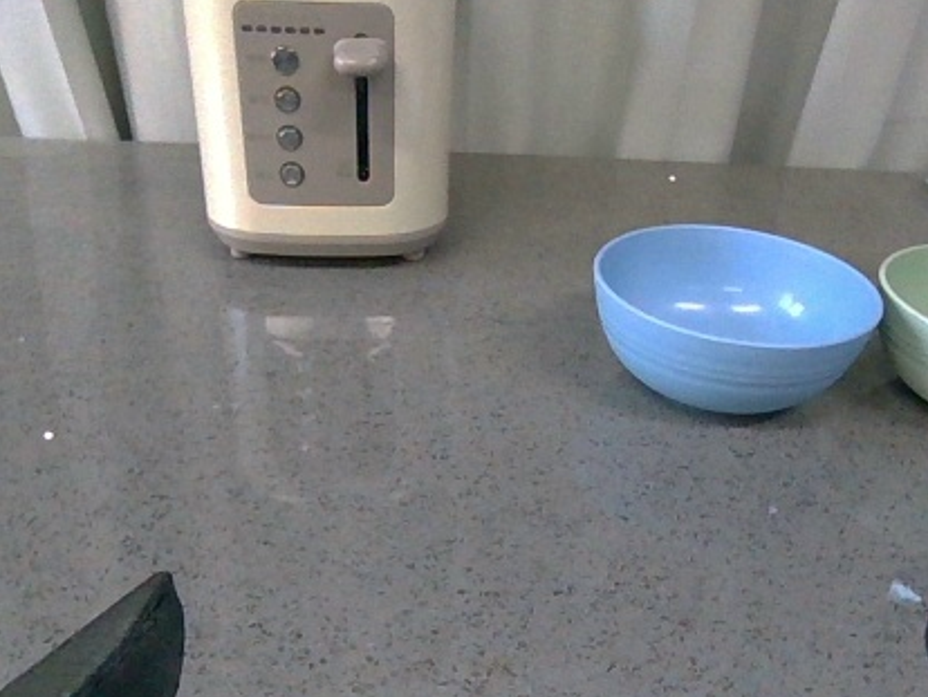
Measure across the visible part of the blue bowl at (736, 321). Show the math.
Actual size ≈ 11.8 cm
Opposite edges: (597, 293), (863, 347)
Apparent size = sqrt((863 - 597)^2 + (347 - 293)^2) = 271 px
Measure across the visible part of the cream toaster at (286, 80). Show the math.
Actual size ≈ 14.5 cm
Opposite edges: (192, 79), (452, 83)
Apparent size = sqrt((452 - 192)^2 + (83 - 79)^2) = 260 px
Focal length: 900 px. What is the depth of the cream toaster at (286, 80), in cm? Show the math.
Depth = focal length * actual size / apparent size = 900 * 14.5 / 260 = 50.2 cm
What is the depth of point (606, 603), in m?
0.323
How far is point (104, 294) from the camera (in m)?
0.517
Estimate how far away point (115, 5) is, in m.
0.711
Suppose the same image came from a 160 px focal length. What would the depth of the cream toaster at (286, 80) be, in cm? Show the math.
Depth = focal length * actual size / apparent size = 160 * 14.5 / 260 = 8.9 cm
